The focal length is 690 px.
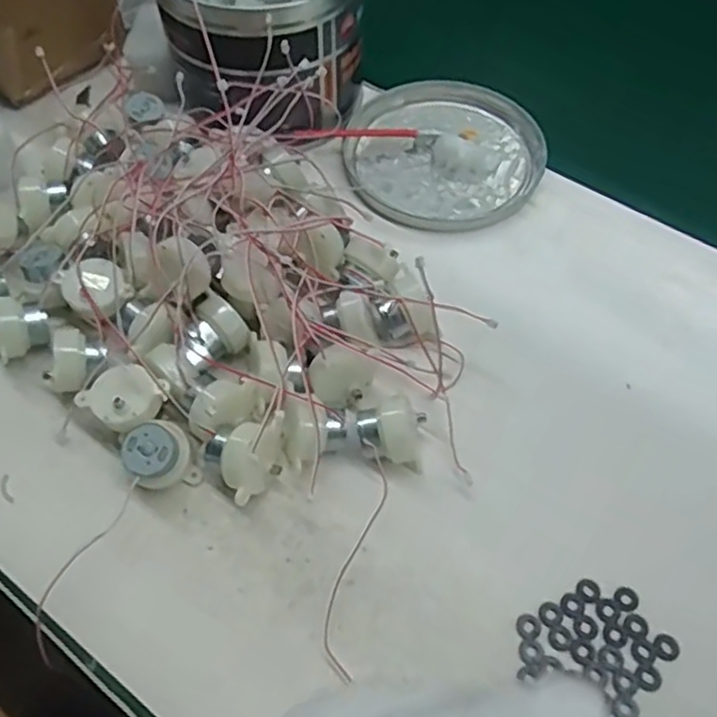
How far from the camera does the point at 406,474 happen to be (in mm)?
337

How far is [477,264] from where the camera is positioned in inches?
16.23

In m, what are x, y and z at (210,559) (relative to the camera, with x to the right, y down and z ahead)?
(-0.067, 0.091, 0.314)

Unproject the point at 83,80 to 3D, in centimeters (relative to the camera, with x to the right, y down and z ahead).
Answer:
(-19.9, -20.1, 50.0)

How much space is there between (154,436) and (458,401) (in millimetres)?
153

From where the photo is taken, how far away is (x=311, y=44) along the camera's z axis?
16.23 inches

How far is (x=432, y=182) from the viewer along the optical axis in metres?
0.451

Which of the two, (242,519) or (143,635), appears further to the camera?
(242,519)

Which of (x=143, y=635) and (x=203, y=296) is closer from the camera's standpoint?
(x=143, y=635)

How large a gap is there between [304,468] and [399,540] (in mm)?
55

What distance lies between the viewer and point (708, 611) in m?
0.302

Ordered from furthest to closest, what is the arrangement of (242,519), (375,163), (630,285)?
(375,163) → (630,285) → (242,519)

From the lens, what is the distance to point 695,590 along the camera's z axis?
12.07 inches

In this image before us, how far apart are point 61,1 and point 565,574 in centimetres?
46.7

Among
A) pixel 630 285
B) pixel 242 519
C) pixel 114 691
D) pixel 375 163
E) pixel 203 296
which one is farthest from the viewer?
pixel 375 163

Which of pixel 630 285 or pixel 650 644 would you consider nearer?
pixel 650 644

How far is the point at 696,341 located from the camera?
1.261ft

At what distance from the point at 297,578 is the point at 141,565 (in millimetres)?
69

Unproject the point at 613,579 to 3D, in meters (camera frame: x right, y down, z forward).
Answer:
(0.115, 0.099, 0.311)

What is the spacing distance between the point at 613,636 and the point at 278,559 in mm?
150

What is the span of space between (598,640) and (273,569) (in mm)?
145

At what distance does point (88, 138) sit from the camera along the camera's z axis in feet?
1.430

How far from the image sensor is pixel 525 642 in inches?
11.69
